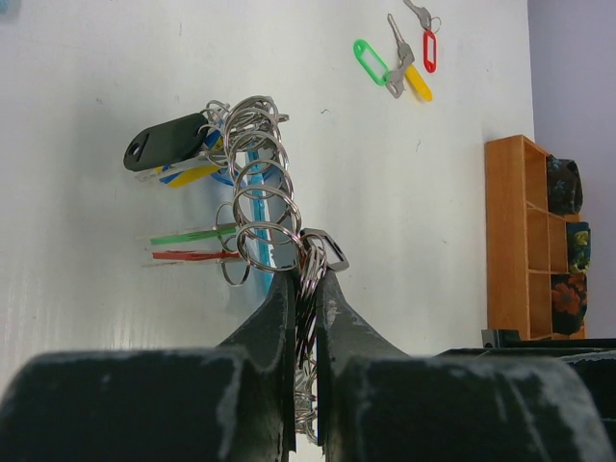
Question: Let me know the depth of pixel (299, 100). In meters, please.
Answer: 0.287 meters.

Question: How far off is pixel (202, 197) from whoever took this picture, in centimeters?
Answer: 22.9 centimeters.

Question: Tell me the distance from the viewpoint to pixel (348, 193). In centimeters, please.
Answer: 31.7 centimeters.

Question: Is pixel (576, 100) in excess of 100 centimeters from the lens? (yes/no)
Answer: No.

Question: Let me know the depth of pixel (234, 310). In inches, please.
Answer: 9.4 inches.

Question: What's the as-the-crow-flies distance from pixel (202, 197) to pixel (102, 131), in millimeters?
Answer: 63 millimeters.

